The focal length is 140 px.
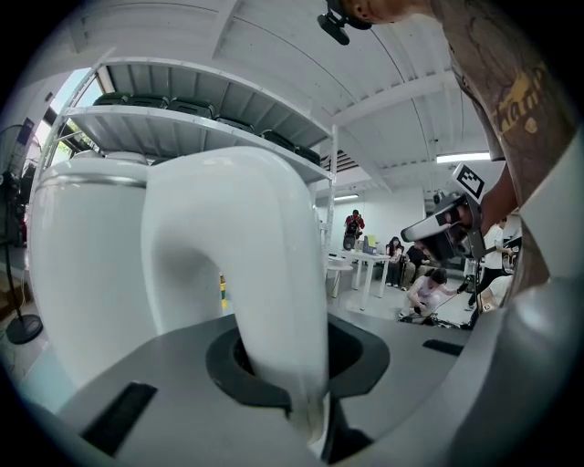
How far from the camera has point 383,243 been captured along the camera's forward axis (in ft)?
12.58

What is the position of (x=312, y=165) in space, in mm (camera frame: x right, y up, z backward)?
(148, 508, -956)

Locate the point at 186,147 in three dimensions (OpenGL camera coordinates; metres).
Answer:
(-0.757, 0.619, -0.742)

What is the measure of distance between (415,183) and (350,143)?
106.49 inches

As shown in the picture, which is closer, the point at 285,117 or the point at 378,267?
the point at 285,117

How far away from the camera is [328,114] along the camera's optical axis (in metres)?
1.81

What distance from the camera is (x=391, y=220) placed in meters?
3.71

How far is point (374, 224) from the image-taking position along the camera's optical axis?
4.11 m

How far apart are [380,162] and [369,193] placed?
5.307 ft

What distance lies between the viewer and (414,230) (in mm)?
185

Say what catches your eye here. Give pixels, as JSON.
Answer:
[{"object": "handle", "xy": [250, 265]}]

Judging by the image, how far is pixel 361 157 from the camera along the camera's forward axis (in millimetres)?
2478

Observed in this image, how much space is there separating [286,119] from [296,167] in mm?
481

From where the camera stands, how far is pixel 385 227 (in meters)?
3.83

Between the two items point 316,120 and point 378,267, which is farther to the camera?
point 378,267

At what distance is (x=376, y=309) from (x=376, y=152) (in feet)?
10.35

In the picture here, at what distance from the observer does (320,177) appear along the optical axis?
110.5 centimetres

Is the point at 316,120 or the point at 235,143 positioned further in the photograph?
the point at 316,120
